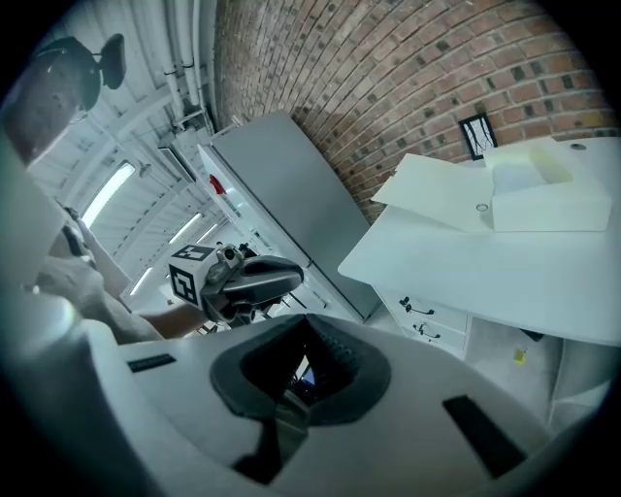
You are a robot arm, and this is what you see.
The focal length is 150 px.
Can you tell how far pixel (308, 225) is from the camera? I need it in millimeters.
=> 791 millimeters
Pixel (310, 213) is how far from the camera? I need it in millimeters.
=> 796 millimeters
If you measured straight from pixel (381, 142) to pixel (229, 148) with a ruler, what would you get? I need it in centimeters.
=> 75.6 centimeters
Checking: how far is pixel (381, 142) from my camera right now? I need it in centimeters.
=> 58.3 centimeters
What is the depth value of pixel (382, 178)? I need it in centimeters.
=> 73.0 centimeters
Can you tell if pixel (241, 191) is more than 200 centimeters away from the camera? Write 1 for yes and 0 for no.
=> 0
